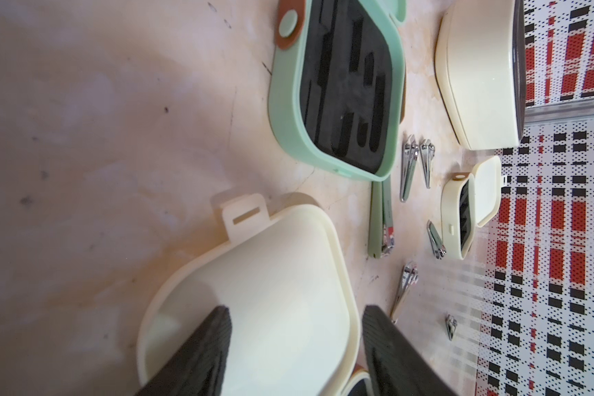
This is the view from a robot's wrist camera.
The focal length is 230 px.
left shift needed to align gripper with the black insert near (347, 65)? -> no
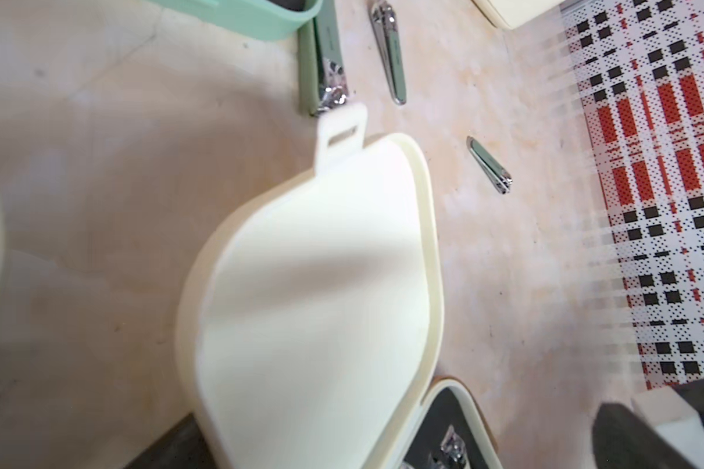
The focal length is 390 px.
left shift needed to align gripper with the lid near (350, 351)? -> yes
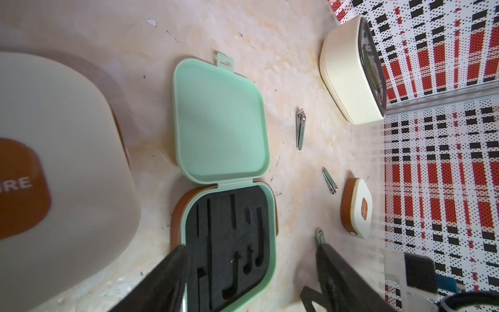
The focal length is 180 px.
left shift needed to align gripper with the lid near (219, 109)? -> yes
